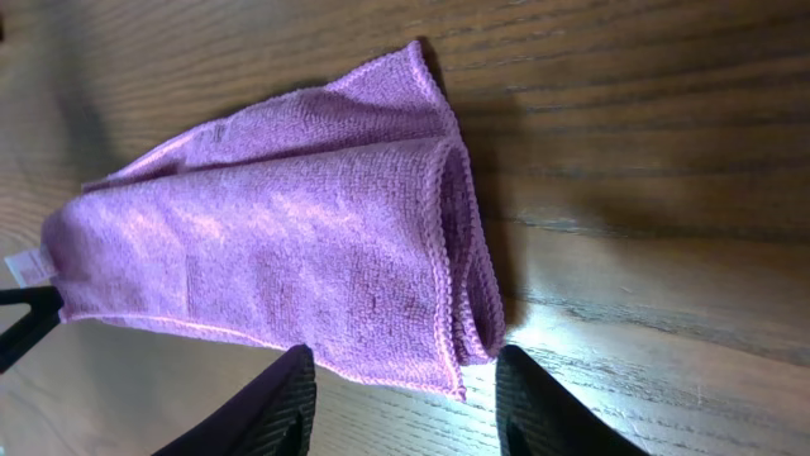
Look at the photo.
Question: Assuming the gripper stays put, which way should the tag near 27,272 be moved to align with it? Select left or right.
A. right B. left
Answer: A. right

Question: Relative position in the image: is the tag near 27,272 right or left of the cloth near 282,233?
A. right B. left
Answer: B. left

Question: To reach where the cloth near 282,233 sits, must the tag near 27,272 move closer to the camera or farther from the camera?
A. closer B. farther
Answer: A. closer

